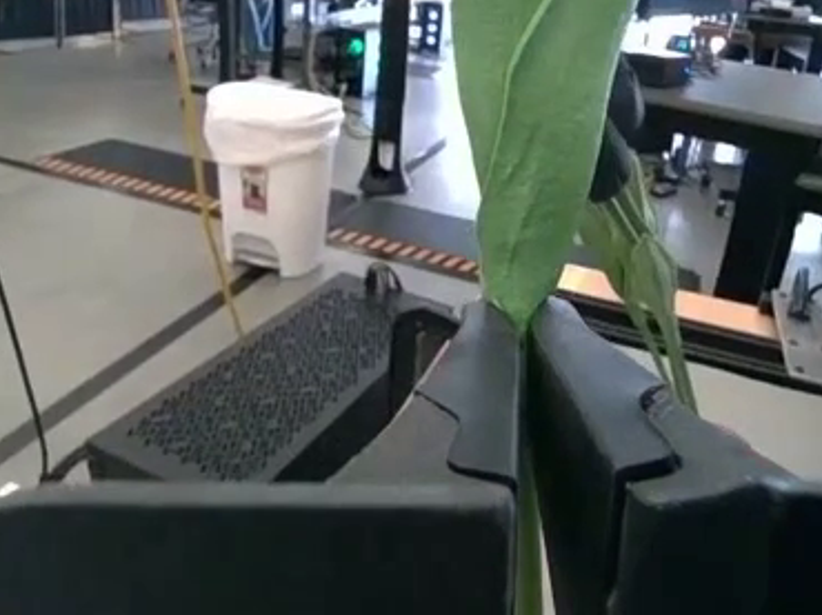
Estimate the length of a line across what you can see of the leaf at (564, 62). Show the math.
True span ≈ 1.4 cm
Opposite edges: (517, 48), (609, 75)
Apparent span = sqrt((609 - 517)^2 + (75 - 48)^2) = 96 px
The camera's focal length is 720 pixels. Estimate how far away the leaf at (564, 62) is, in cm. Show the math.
Distance = focal length * true span / apparent span = 720 * 1.4 / 96 = 10.5 cm
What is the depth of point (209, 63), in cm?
470.1
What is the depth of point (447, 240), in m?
2.95
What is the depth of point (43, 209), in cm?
278.0
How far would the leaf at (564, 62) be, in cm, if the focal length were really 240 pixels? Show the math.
Distance = focal length * true span / apparent span = 240 * 1.4 / 96 = 3.5 cm
